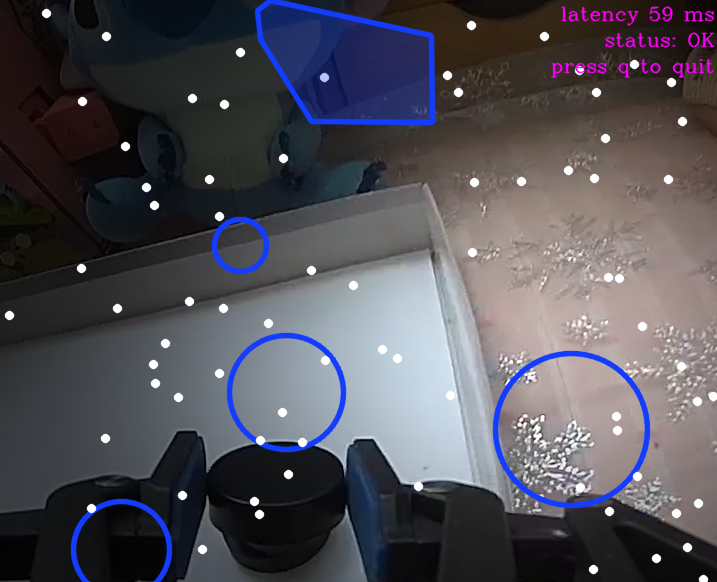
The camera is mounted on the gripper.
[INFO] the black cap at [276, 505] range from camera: 13.9 cm
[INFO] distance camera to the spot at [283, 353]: 28.5 cm
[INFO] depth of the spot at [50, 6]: 39.7 cm
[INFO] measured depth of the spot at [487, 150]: 38.5 cm
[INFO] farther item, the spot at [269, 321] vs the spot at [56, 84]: the spot at [56, 84]
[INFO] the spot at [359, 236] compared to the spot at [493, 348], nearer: the spot at [493, 348]
